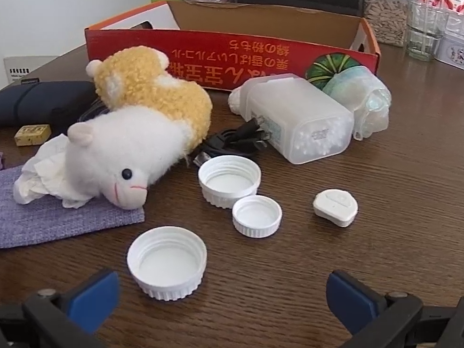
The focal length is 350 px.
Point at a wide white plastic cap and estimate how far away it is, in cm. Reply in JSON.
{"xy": [167, 259], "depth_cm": 18.4}
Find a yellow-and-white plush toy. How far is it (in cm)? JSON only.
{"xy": [156, 121], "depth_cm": 22.3}
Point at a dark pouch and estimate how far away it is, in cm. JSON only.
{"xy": [57, 104], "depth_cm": 29.9}
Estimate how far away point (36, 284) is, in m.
0.179
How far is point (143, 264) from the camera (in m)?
0.181
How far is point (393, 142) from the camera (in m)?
0.306
